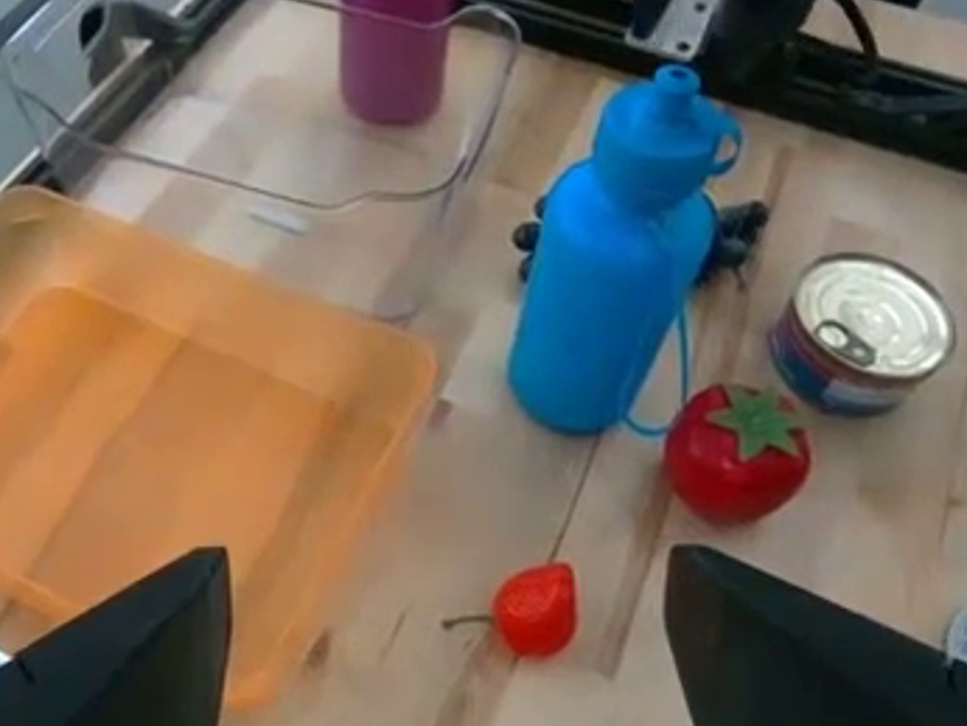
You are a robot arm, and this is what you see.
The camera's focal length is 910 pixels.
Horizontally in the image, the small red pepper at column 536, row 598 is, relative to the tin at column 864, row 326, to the left.
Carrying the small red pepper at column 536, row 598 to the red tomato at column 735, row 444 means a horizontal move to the right in the frame.
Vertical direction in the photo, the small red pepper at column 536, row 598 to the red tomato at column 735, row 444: up.
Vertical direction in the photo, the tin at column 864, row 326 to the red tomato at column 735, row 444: down.
